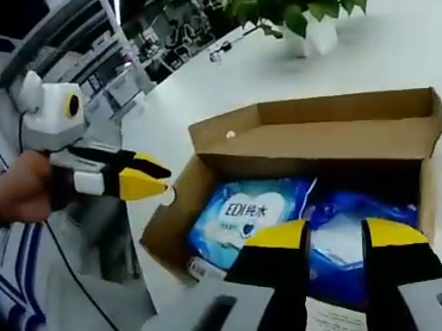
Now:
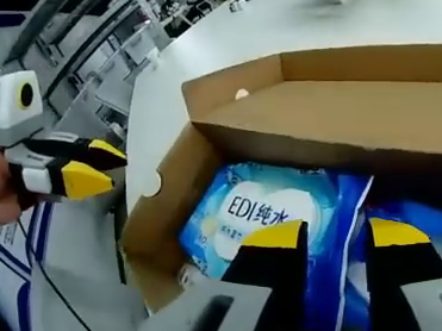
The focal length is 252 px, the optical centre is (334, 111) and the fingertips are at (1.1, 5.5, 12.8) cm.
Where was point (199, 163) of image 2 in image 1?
[202, 183]
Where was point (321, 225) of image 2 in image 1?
[286, 212]
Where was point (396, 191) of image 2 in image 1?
[331, 184]
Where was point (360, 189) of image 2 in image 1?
[308, 186]
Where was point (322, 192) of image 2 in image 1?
[287, 192]
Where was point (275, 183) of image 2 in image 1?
[258, 191]
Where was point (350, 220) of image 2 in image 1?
[301, 206]
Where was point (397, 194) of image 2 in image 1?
[332, 187]
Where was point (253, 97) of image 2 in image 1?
[239, 136]
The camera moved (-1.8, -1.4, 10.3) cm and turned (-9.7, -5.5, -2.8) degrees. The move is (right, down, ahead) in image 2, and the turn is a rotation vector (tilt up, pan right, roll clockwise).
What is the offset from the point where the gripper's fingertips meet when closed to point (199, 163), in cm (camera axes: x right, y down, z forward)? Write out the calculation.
Match in image 1: (202, 183)
Lens distortion: too large to triangulate
Depth by eye ≈ 21.9 cm
Right of the camera ≈ -13.4 cm
Down from the camera ≈ 5.2 cm
Offset = (right, down, depth) − fingertips = (-13.4, 5.2, 21.9) − (1.1, 5.5, 12.8) = (-14.5, -0.3, 9.1) cm
Between the fingers? no
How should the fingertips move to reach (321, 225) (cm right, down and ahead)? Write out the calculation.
Match in image 1: (286, 212)
Lens distortion: small
Corrected for the turn = (286, 212) rotated by (9.7, 5.5, 2.8) degrees = (309, 162)
Disparity in y = 162 − 225 = -63 px
Pixels from centre = 162 − 111 = 51 px
Depth = (focal length × move down − pixels from centre × move ahead) ÷ disparity = (252 × (-1.4) − 51 × 10.3) ÷ (-63) = (-352.8 − 525.3) ÷ (-63) = -878.1 ÷ (-63) = 13.9 cm
Right of the camera ≈ -0.8 cm
Down from the camera ≈ 6.8 cm
Offset = (right, down, depth) − fingertips = (-0.8, 6.8, 13.9) − (1.1, 5.5, 12.8) = (-1.9, 1.3, 1.1) cm
Between the fingers? maybe
